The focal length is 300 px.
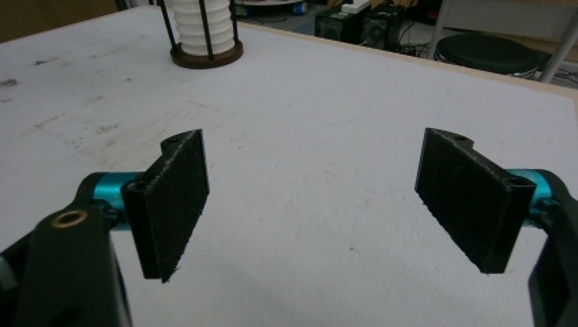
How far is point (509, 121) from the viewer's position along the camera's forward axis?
303mm

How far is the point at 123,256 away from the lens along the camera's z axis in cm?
19.4

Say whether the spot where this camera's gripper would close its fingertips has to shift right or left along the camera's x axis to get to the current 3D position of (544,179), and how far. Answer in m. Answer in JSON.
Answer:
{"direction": "right", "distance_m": 0.060}

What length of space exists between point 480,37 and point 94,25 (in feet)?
3.994

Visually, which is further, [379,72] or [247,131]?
[379,72]

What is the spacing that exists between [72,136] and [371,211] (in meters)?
0.296

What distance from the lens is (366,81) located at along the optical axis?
37.5 centimetres

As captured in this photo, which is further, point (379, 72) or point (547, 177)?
point (379, 72)

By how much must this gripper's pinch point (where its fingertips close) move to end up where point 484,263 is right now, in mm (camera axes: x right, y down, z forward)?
(44, 21, -33)

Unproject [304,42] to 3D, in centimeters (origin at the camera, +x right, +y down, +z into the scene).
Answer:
(2.6, -19.5, 48.0)

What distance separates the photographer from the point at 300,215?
21.7cm

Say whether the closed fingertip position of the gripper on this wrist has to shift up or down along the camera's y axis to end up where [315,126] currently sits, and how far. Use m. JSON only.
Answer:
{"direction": "up", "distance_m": 0.044}

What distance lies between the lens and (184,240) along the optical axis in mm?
90

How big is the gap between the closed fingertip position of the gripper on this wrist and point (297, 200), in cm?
11.8

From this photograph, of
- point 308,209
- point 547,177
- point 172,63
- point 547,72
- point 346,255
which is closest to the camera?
point 547,177

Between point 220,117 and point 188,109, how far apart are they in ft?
0.139

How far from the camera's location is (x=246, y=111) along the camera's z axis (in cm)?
32.7

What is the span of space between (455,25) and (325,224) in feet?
5.858

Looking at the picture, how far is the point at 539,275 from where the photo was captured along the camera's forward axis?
0.232 feet

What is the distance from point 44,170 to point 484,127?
416mm

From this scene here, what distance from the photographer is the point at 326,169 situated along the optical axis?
25.3 centimetres

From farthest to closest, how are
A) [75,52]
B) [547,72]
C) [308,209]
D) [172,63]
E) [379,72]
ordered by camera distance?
[547,72]
[75,52]
[172,63]
[379,72]
[308,209]

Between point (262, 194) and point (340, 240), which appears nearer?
point (340, 240)

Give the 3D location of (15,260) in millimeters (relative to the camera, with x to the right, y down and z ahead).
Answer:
(-58, 21, 62)

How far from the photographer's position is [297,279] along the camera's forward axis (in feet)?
0.592

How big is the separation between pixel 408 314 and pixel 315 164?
0.133m

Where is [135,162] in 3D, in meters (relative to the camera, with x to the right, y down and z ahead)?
(-0.137, 0.000, 0.265)
